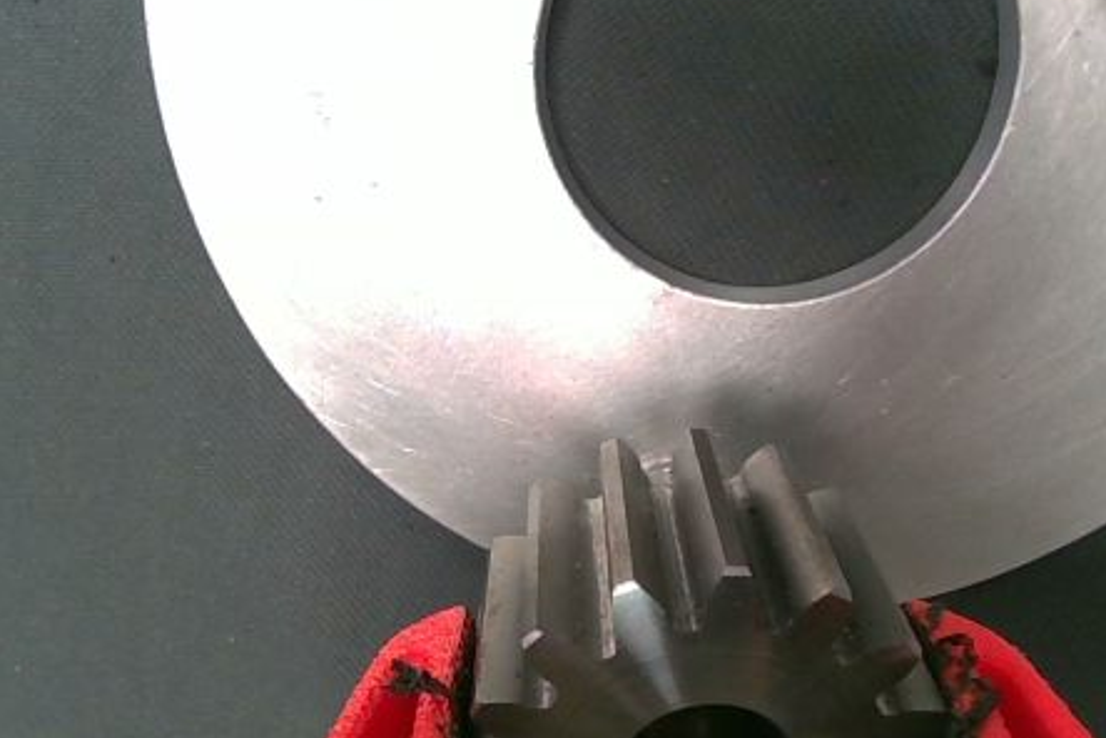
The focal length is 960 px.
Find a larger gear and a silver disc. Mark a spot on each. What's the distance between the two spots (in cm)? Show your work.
Larger gear: at (691, 721), depth ~ 8.7 cm
Silver disc: at (392, 275), depth ~ 11.6 cm
Gap in the image plane ~ 5.6 cm
Depth gap = 11.6 - 8.7 = 2.9 cm
Distance = sqrt(gap in the image plane**2 + depth gap**2) = sqrt(5.6**2 + 2.9**2) = 6.3 cm
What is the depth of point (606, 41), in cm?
11.1
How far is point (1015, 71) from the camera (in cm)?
10.6
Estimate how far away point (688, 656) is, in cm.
7.8
